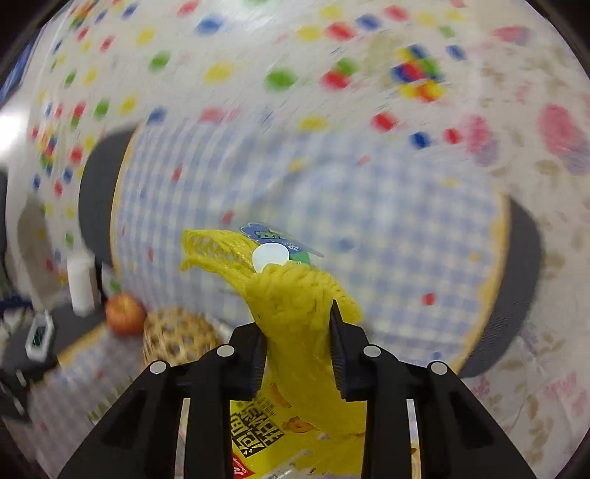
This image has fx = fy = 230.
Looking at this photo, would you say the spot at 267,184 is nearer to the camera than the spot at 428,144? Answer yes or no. Yes
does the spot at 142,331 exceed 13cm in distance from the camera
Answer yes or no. Yes
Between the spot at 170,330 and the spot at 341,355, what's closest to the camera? The spot at 341,355, by the look of it.
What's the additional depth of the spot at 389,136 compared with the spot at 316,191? Around 16.8cm deeper.
